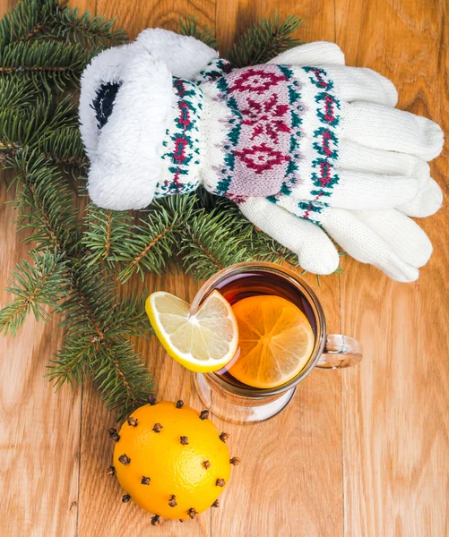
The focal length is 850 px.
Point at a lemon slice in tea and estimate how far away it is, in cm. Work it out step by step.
Location: (271, 341)
Edge pixels: (268, 387), (272, 295)
Size in pixels = √((272 − 268)² + (387 − 295)²) = 92 px
Real size ≈ 5.7 cm
Depth = focal length × real size ÷ size in pixels = 850 × 5.7 ÷ 92 = 52.7 cm
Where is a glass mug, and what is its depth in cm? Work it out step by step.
Location: (322, 354)
Edge pixels: (246, 422), (288, 268)
Size in pixels = √((288 − 246)² + (422 − 268)²) = 160 px
Real size ≈ 10.2 cm
Depth = focal length × real size ÷ size in pixels = 850 × 10.2 ÷ 160 = 54.2 cm
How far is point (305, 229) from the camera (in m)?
0.585
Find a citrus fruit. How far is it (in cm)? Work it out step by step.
Location: (171, 460)
Edge pixels: (123, 424), (219, 495)
Size in pixels = √((219 − 123)² + (495 − 424)²) = 119 px
Real size ≈ 7.6 cm
Depth = focal length × real size ÷ size in pixels = 850 × 7.6 ÷ 119 = 54.3 cm
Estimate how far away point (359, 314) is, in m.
0.631
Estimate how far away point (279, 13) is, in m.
0.657
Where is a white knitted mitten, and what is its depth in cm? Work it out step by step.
Location: (265, 145)
Edge pixels: (82, 91), (440, 199)
Size in pixels = √((440 − 82)² + (199 − 91)²) = 374 px
Real size ≈ 25.2 cm
Depth = focal length × real size ÷ size in pixels = 850 × 25.2 ÷ 374 = 57.3 cm
